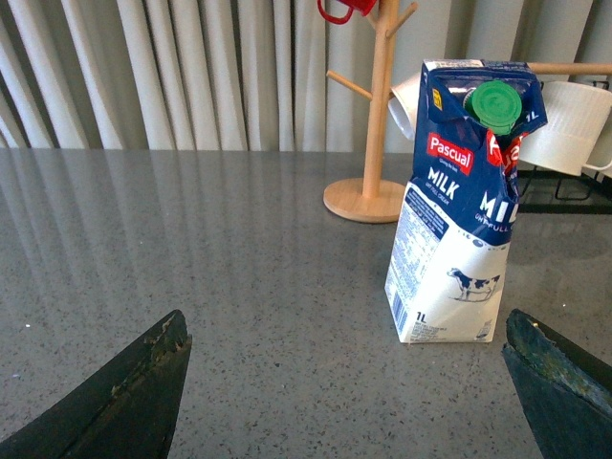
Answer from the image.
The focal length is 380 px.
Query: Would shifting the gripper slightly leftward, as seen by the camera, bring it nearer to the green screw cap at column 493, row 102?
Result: no
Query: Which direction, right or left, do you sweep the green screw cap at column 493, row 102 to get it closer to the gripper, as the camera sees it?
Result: left
